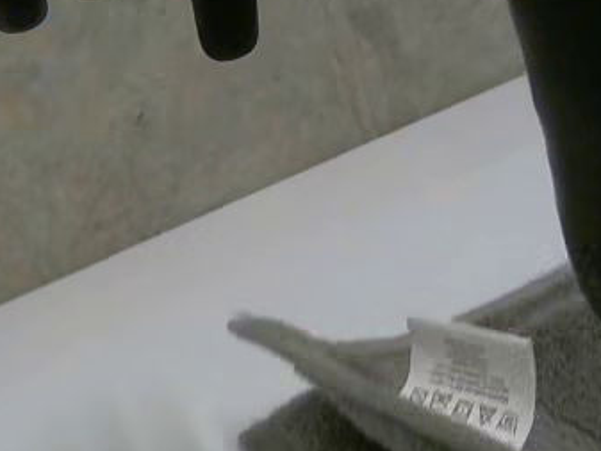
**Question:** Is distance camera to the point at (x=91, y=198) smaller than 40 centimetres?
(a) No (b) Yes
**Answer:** a

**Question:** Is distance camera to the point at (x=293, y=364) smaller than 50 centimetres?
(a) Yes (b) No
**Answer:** a

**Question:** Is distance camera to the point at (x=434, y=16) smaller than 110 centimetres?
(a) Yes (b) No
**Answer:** a

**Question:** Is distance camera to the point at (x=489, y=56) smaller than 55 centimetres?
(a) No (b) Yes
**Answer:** a

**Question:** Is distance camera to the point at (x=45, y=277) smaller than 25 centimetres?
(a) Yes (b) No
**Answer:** b

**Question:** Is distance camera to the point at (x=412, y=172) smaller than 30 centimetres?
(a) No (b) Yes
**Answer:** a

